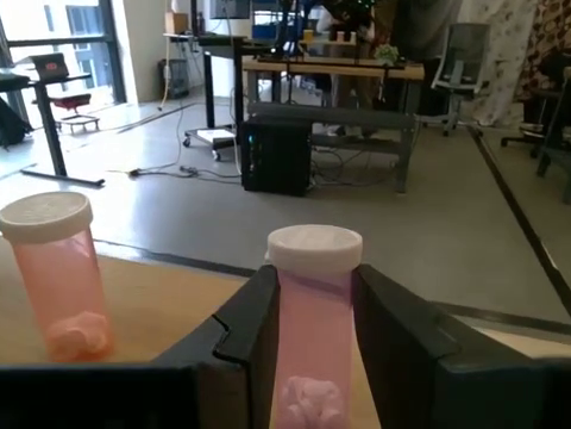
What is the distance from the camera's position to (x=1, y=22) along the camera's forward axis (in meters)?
3.503

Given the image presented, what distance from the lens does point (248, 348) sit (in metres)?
0.063

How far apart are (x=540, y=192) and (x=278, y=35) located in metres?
2.346

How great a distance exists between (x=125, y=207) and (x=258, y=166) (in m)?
0.920

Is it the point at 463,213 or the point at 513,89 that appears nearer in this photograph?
the point at 463,213

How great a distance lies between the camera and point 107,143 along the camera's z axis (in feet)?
11.707

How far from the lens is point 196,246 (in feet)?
6.898

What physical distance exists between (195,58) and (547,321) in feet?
16.351

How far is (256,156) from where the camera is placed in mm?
2665

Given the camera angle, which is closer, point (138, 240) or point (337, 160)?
point (138, 240)

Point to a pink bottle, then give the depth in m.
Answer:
(311,322), 0.098 m

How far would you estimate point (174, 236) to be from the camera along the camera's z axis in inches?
86.00

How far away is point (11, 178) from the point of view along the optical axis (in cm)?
280.4

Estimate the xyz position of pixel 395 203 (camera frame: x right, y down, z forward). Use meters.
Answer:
(0.754, -0.078, 2.652)

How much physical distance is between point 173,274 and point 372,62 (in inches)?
107.20

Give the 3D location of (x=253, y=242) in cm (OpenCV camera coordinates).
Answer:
(-17.6, 15.6, 216.1)

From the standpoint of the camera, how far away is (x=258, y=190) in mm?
2772

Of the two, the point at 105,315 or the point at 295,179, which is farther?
the point at 295,179
